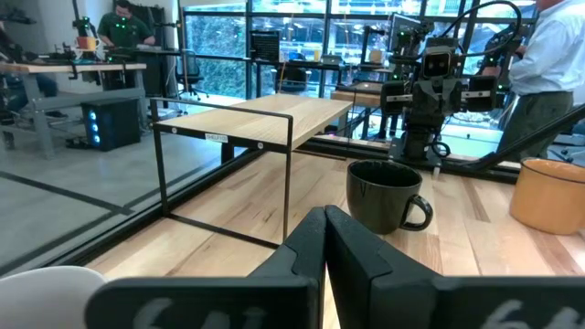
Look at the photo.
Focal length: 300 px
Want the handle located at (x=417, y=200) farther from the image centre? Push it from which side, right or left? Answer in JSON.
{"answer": "left"}
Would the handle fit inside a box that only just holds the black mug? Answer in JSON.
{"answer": "yes"}
